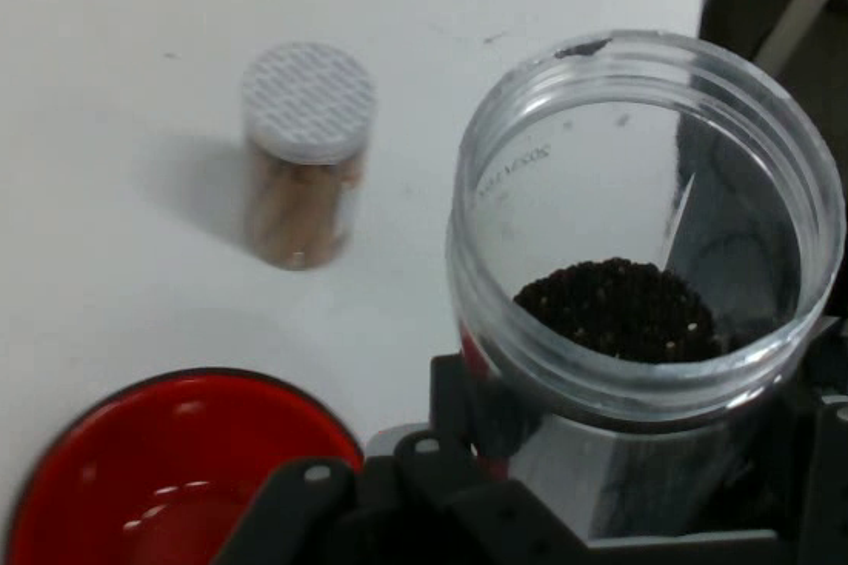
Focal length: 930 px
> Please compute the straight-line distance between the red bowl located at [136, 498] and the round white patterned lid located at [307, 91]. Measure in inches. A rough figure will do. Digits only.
8
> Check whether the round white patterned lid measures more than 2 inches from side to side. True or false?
True.
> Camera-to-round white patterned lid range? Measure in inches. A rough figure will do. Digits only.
17
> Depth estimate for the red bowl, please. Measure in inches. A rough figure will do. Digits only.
17
